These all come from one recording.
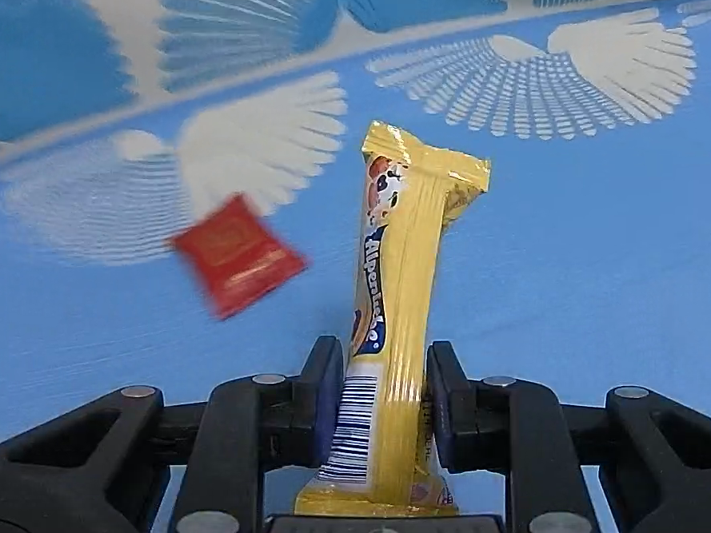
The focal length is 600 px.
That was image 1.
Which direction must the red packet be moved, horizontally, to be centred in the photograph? right
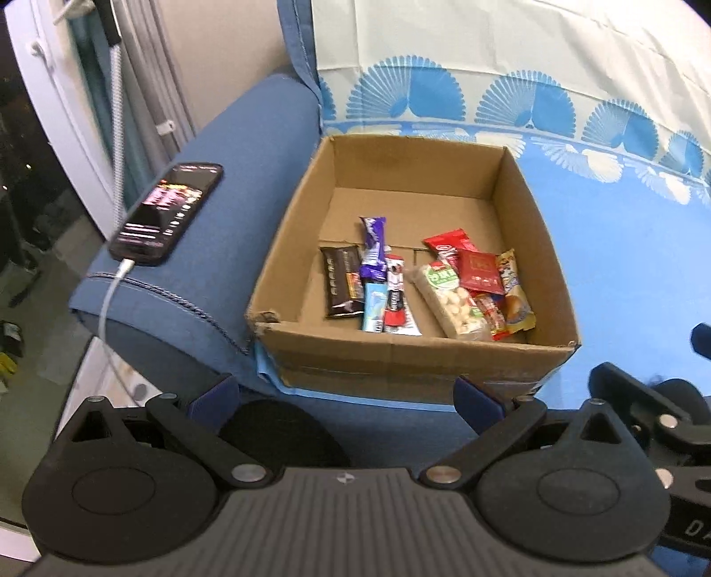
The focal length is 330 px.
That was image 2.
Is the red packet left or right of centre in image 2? right
